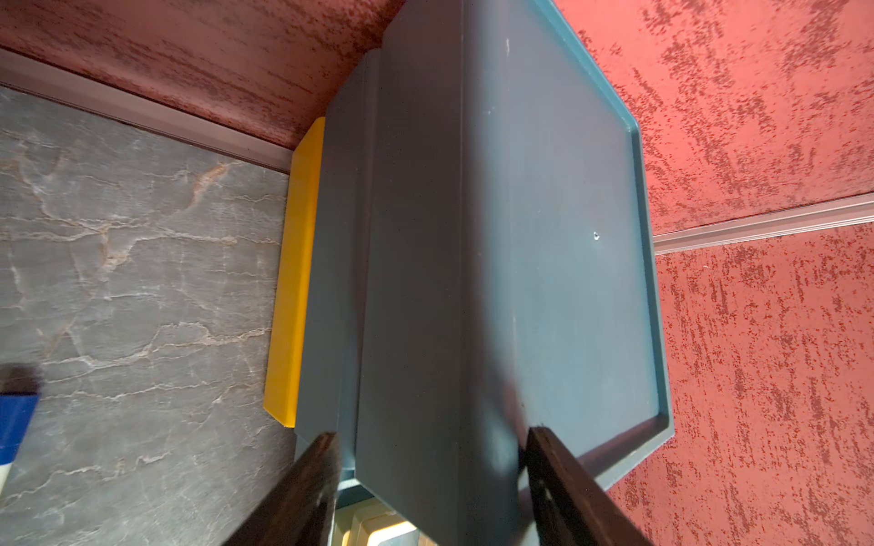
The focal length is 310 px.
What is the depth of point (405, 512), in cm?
9.7
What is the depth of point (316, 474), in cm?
7.8
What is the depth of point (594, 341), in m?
0.14
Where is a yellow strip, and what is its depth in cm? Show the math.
Pixel: (296, 260)
Endpoints: (278, 420), (309, 129)
Apparent span = sqrt((309 - 278)**2 + (420 - 129)**2) = 293 px
True span ~ 19.8 cm
Distance from the camera = focal length * true span / apparent span = 310 * 19.8 / 293 = 20.9 cm
